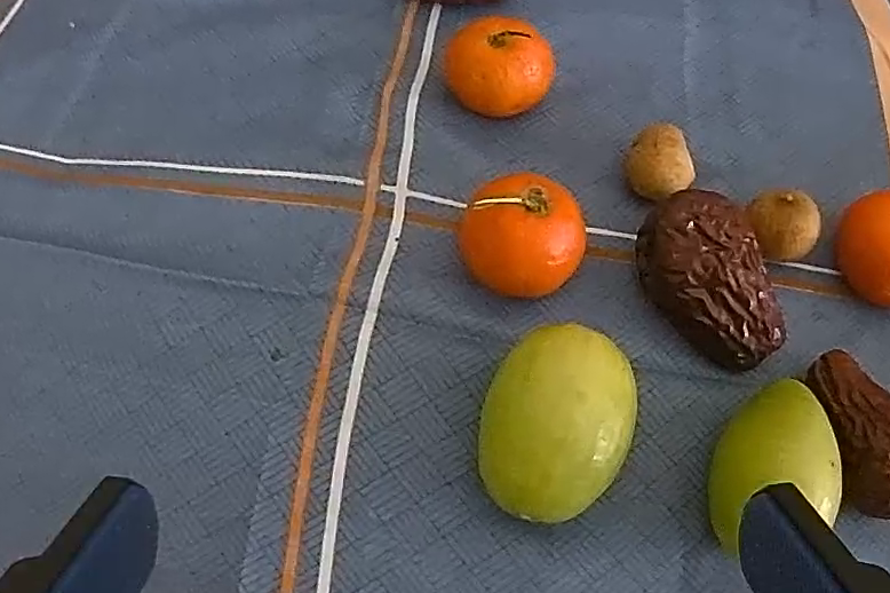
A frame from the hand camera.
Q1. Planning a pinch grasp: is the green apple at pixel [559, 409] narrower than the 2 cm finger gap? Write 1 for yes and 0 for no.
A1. 0

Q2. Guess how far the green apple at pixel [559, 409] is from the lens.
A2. In this image, the depth of the green apple at pixel [559, 409] is roughly 158 mm.

